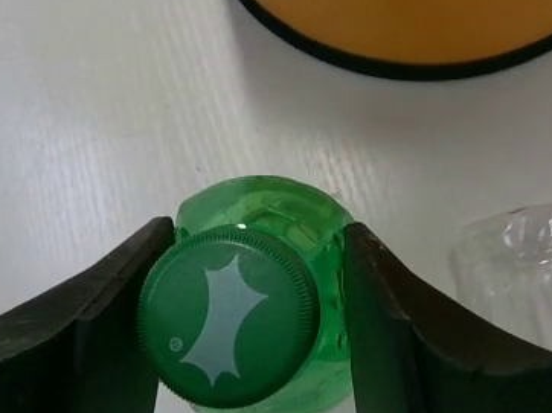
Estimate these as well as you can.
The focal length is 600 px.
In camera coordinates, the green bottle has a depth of 9.9 cm.
